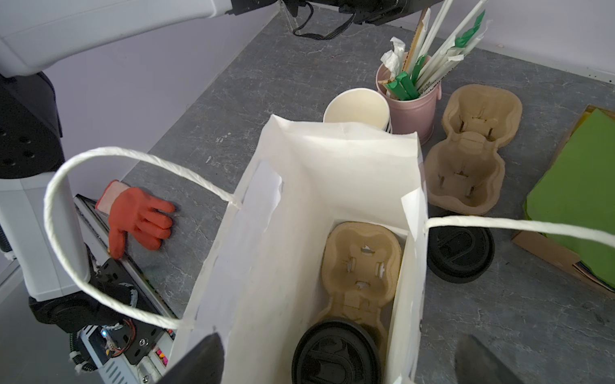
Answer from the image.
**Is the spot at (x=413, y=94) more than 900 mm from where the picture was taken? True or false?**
false

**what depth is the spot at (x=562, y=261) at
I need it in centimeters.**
30.6 cm

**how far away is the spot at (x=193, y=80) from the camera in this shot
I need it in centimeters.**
74.6 cm

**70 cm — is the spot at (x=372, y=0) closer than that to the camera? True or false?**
true

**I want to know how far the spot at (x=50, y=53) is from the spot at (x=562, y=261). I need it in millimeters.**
550 mm

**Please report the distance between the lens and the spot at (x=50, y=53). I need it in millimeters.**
236 mm

